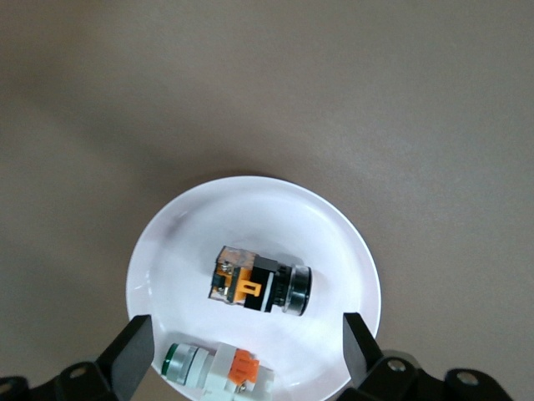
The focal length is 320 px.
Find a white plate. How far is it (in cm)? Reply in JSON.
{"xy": [271, 217], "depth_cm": 23.5}
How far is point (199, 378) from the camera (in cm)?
23.1
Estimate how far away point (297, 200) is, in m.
0.229
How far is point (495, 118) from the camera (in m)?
0.220
